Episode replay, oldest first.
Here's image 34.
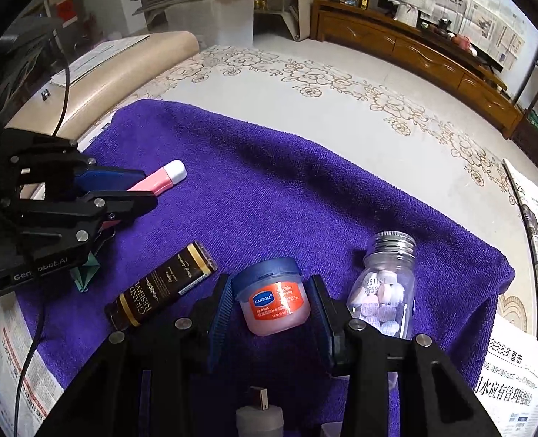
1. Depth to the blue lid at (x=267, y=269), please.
10.9 cm
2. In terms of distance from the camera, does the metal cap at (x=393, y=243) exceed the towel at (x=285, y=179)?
No
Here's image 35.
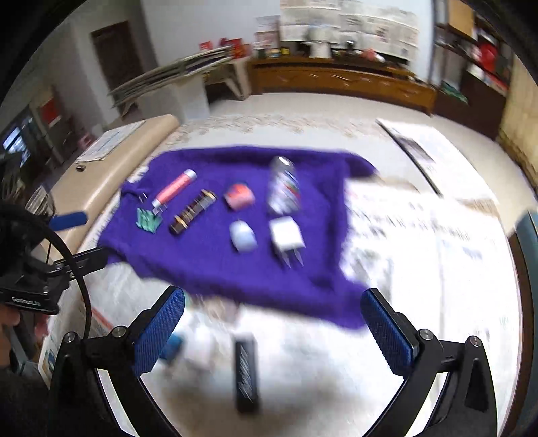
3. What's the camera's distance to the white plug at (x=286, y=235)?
20.9 cm
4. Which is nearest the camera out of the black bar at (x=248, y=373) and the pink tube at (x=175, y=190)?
The black bar
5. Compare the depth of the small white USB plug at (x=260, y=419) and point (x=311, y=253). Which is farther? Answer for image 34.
Point (x=311, y=253)
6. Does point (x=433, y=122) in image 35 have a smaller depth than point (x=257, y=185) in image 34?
No
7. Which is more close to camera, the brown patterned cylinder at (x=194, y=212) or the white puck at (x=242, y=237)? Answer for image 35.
The white puck
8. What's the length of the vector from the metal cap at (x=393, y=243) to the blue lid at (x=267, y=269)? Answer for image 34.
6.8 cm
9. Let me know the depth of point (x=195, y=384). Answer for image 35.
15.3 cm
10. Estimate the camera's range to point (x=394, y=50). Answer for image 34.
115.2 cm
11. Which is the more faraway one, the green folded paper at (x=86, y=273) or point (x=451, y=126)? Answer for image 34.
Point (x=451, y=126)
